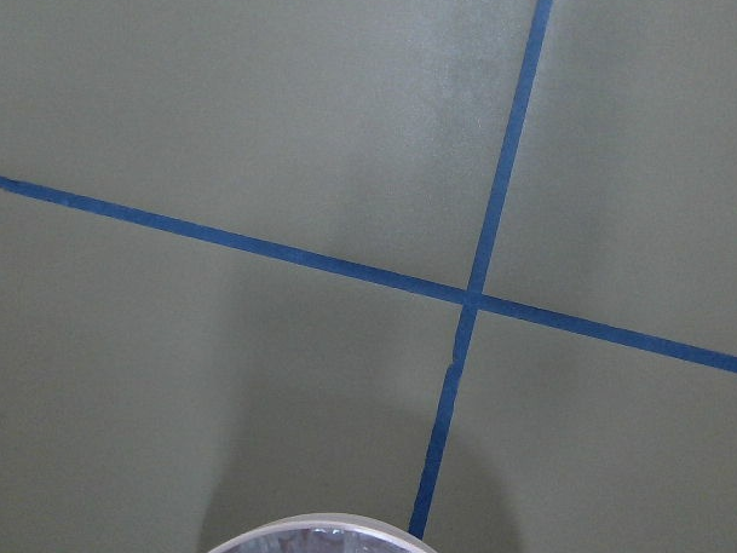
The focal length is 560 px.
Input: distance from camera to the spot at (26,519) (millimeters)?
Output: About 373 mm.
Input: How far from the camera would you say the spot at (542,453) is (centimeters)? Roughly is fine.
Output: About 36 cm.
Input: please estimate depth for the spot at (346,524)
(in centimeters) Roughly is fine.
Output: About 27 cm.
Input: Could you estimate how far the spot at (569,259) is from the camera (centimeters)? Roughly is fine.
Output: About 37 cm.
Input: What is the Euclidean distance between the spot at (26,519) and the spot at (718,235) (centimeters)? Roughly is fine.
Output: About 49 cm.
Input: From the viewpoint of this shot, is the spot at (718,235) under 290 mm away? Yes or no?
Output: No.
